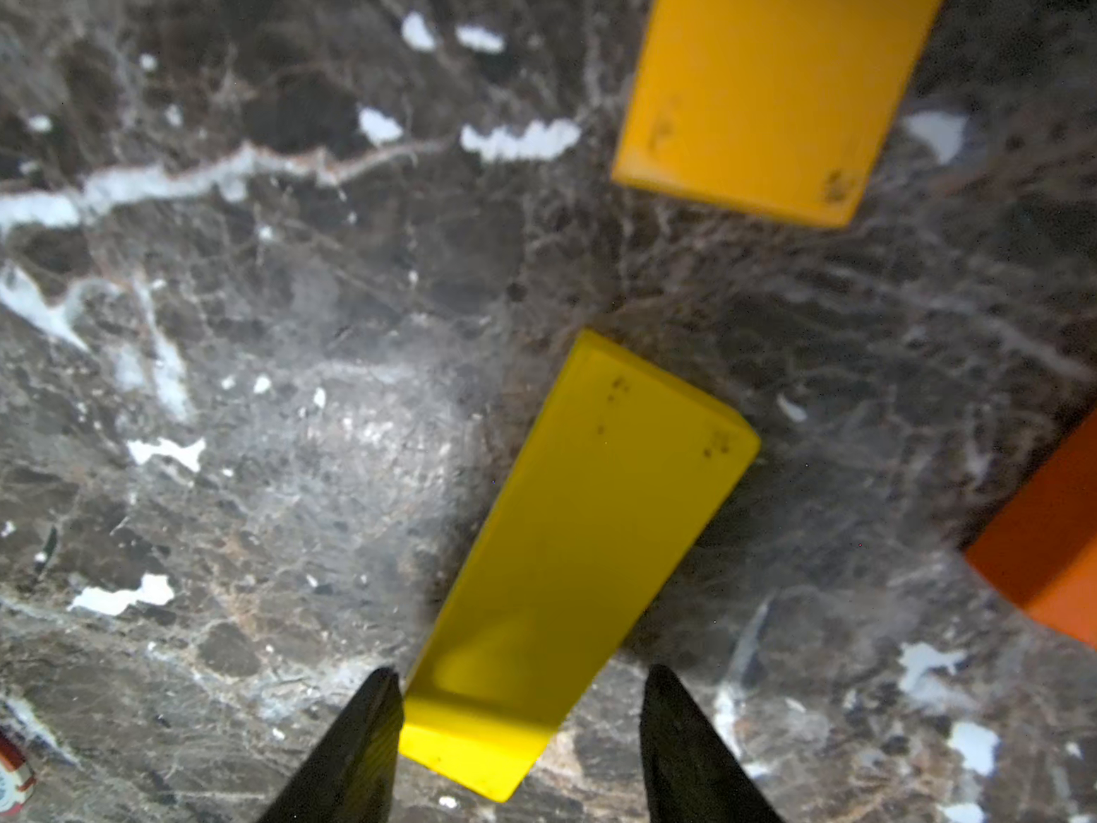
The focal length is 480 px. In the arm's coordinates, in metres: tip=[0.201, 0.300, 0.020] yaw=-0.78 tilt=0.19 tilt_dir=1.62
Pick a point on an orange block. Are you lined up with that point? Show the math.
Orange block: at (1072, 545)
Where the gripper would land: (521, 681)
Offset right in the image ~ 0.081 m
Offset up in the image ~ 0.039 m
Image right, in the arm's axes = (cos(yaw), sin(yaw)) = (cos(-0.78), sin(-0.78)) = (0.711, -0.703)
Image up, in the arm's axes = (-sin(yaw), cos(yaw)) = (0.703, 0.711)
Move = offset right * image right + offset up * image up = 0.081 * (0.711, -0.703) + 0.039 * (0.703, 0.711) = (0.085, -0.029) m
New position = tip + move = (0.201, 0.300) + (0.085, -0.029) = (0.286, 0.271) m
Length of the move = sqrt(0.085**2 + (-0.029)**2) = 0.090 m
Lined up (within 0.02 m)? 0.090 >= 0.02, so no
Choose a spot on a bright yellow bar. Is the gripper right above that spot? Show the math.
Bright yellow bar: at (776, 58)
Where the gripper would land: (521, 681)
Offset right in the image ~ 0.029 m
Offset up in the image ~ 0.096 m
Image right, in the arm's axes = (cos(yaw), sin(yaw)) = (cos(-0.78), sin(-0.78)) = (0.711, -0.703)
Image up, in the arm's axes = (-sin(yaw), cos(yaw)) = (0.703, 0.711)
Move = offset right * image right + offset up * image up = 0.029 * (0.711, -0.703) + 0.096 * (0.703, 0.711) = (0.088, 0.048) m
New position = tip + move = (0.201, 0.300) + (0.088, 0.048) = (0.289, 0.348) m
Length of the move = sqrt(0.088**2 + 0.048**2) = 0.100 m
Lined up (within 0.02 m)? 0.100 >= 0.02, so no
